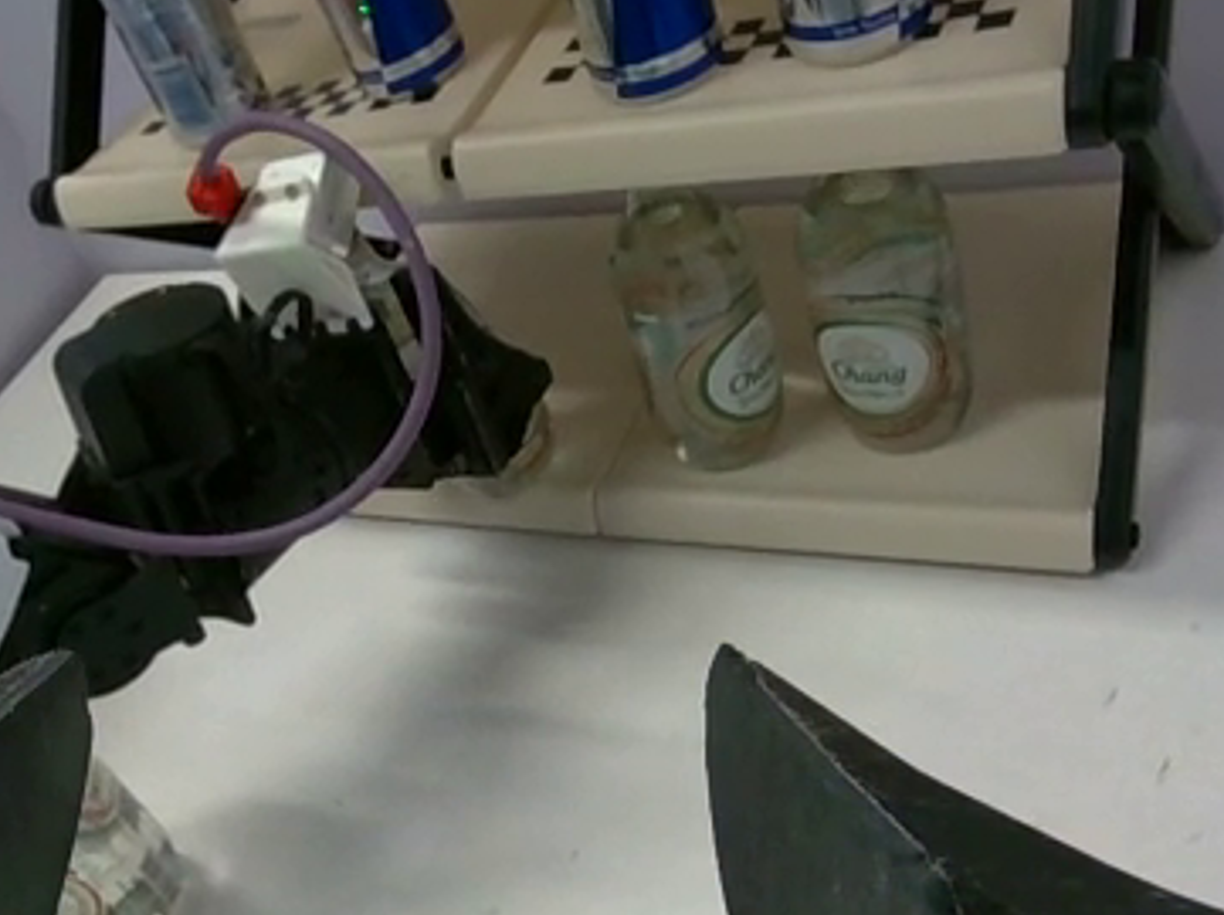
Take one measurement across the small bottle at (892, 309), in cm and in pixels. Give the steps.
Physical size ≈ 6.1 cm
Endpoints: (813, 321), (960, 300)
Size in pixels = √((960 − 813)² + (321 − 300)²) = 148 px
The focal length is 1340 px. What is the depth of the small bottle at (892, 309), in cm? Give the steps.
Distance = focal length × physical size ÷ size in pixels = 1340 × 6.1 ÷ 148 = 55.2 cm
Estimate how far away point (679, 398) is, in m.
0.615
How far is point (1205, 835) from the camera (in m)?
0.465
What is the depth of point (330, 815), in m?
0.622
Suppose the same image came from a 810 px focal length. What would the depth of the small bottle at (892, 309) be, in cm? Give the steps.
Distance = focal length × physical size ÷ size in pixels = 810 × 6.1 ÷ 148 = 33.4 cm
